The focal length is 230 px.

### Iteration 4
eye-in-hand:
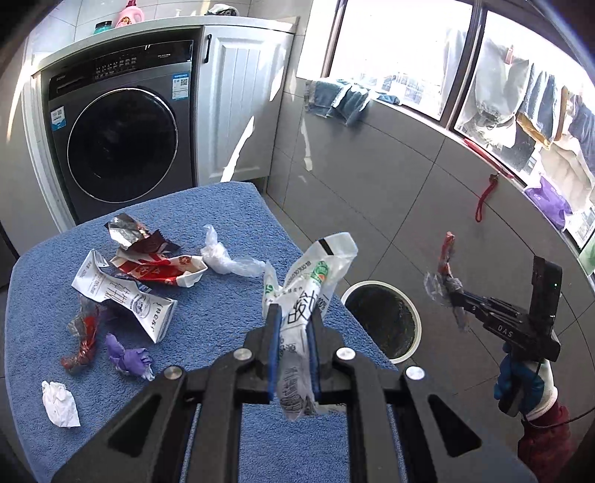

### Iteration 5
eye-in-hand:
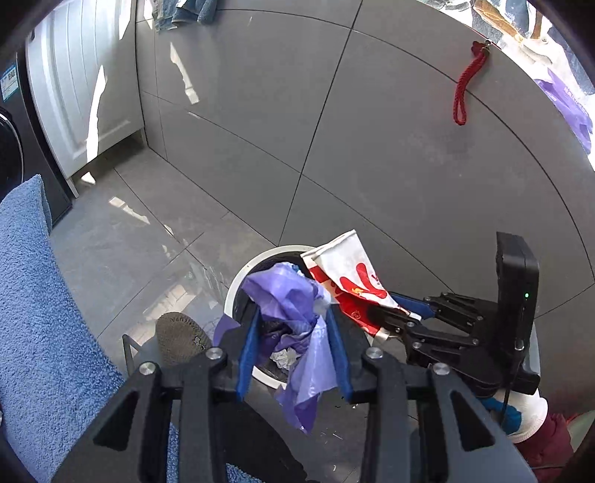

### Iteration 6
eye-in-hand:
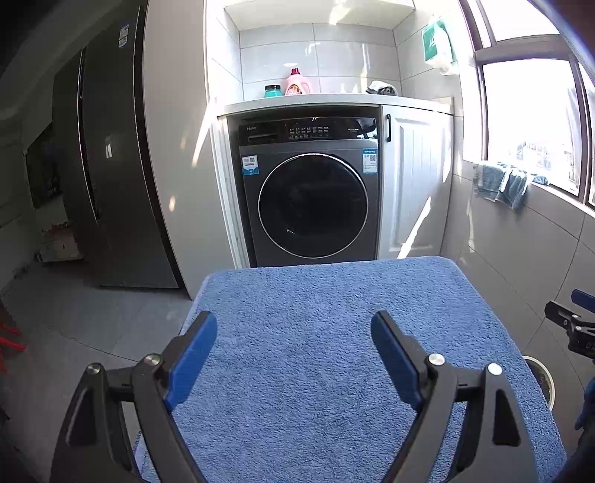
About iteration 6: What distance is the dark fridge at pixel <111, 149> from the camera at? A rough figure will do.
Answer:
The depth is 32 inches.
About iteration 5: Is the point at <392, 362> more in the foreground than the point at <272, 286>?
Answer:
yes
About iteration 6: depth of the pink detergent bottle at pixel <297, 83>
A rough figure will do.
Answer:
It's roughly 46 inches from the lens.
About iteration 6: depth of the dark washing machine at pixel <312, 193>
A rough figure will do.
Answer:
Looks like 37 inches.
